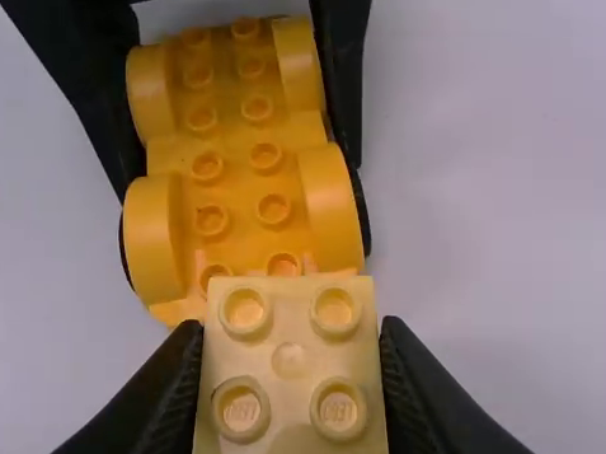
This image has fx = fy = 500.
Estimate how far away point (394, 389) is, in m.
0.08
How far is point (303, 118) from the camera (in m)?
0.14
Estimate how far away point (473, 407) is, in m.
0.06
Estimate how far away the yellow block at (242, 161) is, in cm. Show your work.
Actual size ≈ 5.4 cm
Edge pixels: (128, 191), (328, 140)
Size in the image = sqrt((328 - 128)^2 + (191 - 140)^2) = 206 px
Distance from the camera = focal length * actual size / size in the image = 500 * 5.4 / 206 = 13.1 cm
